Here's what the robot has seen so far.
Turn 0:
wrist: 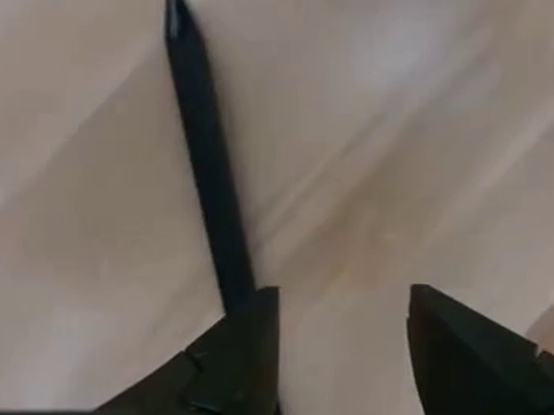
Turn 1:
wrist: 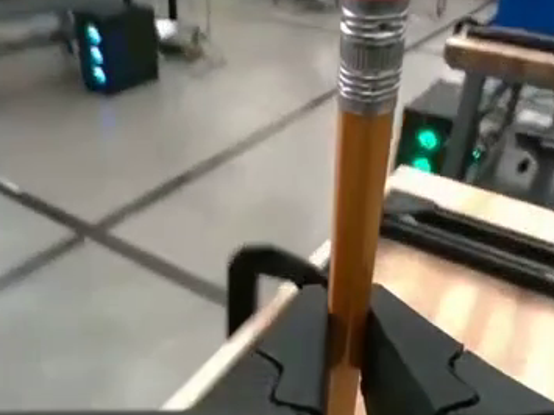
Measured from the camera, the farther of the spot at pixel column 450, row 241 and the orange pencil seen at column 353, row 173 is the spot at pixel column 450, row 241.
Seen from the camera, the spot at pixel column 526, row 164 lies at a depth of 2200 millimetres.
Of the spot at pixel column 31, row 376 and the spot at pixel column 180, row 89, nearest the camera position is the spot at pixel column 31, row 376.
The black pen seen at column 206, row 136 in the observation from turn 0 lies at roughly 132 millimetres from the camera.
